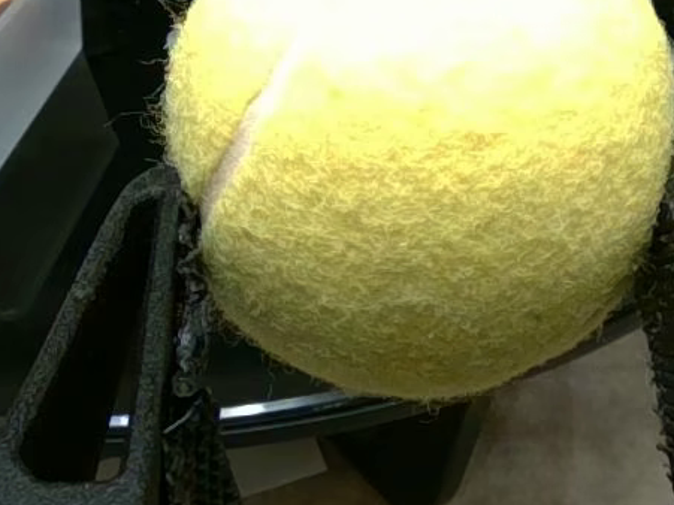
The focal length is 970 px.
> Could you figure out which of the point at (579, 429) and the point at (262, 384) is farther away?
The point at (579, 429).
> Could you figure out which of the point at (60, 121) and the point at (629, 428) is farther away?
The point at (629, 428).
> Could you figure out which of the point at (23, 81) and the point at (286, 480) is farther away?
The point at (286, 480).
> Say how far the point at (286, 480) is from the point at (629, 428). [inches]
12.1 inches.
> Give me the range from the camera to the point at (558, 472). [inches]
33.1 inches.
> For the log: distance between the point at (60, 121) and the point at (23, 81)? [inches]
1.4 inches.
